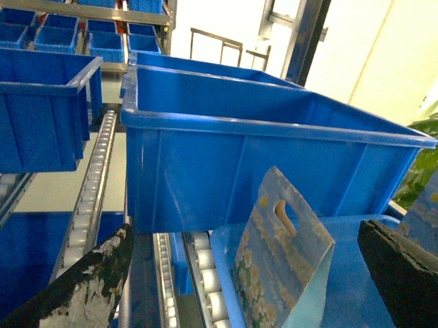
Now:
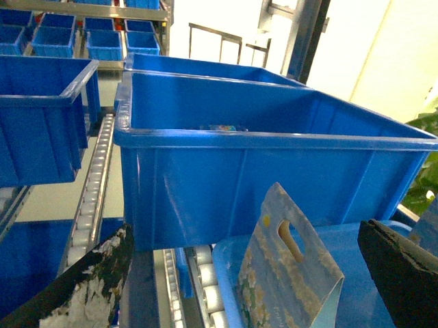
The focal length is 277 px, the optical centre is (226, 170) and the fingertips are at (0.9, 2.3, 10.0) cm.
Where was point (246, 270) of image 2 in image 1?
[243, 252]
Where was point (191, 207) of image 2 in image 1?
[192, 192]
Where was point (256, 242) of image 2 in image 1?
[253, 223]
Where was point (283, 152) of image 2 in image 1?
[281, 140]
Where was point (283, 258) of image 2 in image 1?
[279, 235]
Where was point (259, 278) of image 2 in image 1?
[255, 257]
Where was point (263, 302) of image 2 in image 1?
[259, 279]
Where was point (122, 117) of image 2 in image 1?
[128, 101]
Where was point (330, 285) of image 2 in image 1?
[322, 251]
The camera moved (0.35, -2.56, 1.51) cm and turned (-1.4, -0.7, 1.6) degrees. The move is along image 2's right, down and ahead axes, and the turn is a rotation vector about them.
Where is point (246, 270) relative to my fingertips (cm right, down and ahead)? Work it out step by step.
Same point in image 1: (243, 252)
Lens distortion: small
Corrected for the turn = (243, 252) rotated by (1.4, 0.7, -1.6) degrees = (248, 244)
Parallax in y = 244 - 270 = -26 px
Pixels from centre = 244 - 170 = 74 px
Depth = (focal length · move down - pixels from centre · move ahead) / parallax = (277 · (-2.56) - 74 · 1.51) / (-26) = (-709.12 - 111.74) / (-26) = -820.86 / (-26) = 31.6 cm
Right of the camera ≈ 2.3 cm
Down from the camera ≈ 11.6 cm
Offset = (right, down, depth) - fingertips = (2.3, 11.6, 31.6) - (0.9, 2.3, 10.0) = (1.4, 9.3, 21.6) cm
Between the fingers? no
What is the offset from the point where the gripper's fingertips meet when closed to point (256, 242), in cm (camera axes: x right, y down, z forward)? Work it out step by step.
Same point in image 1: (253, 223)
Lens distortion: small
Corrected for the turn = (253, 223) rotated by (1.4, 0.7, -1.6) degrees = (258, 215)
Parallax in y = 215 - 242 = -27 px
Pixels from centre = 215 - 170 = 45 px
Depth = (focal length · move down - pixels from centre · move ahead) / parallax = (277 · (-2.56) - 45 · 1.51) / (-27) = (-709.12 - 67.95) / (-27) = -777.07 / (-27) = 28.8 cm
Right of the camera = (x - centre x) · depth / focal length = (256 - 226) · 28.8 / 277 = 3.1 cm
Down from the camera = (y - centre y) · depth / focal length = (242 - 170) · 28.8 / 277 = 7.5 cm
Offset = (right, down, depth) - fingertips = (3.1, 7.5, 28.8) - (0.9, 2.3, 10.0) = (2.2, 5.2, 18.8) cm
Between the fingers? no
